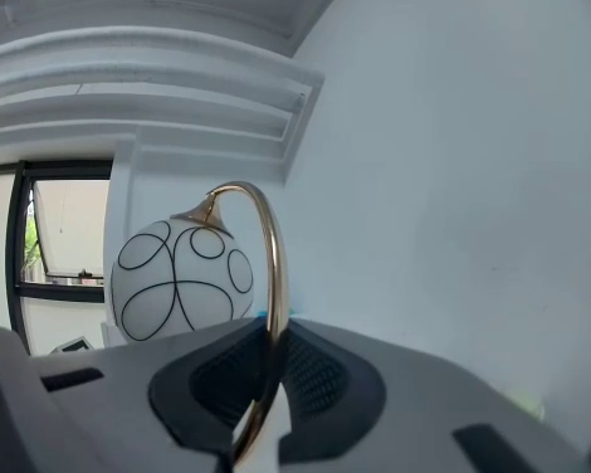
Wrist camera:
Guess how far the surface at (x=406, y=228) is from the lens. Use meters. Approximately 0.558 meters.
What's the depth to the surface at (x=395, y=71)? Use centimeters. The depth is 50.5 centimeters.
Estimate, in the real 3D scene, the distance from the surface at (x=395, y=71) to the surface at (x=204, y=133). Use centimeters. Approximately 103.1 centimeters.
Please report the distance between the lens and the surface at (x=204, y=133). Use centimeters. 98.0 centimeters, roughly.
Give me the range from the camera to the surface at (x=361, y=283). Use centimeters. Its depth is about 71.3 centimeters.
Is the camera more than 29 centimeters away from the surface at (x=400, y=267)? yep
